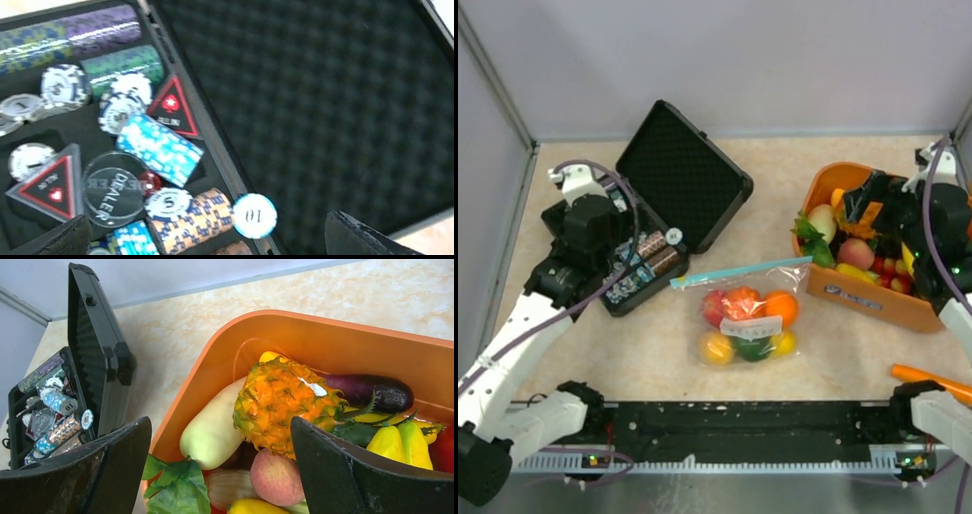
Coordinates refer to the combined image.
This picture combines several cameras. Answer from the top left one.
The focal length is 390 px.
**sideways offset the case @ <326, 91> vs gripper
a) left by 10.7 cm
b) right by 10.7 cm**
b

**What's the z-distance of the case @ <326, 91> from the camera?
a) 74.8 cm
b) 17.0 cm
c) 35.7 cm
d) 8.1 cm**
c

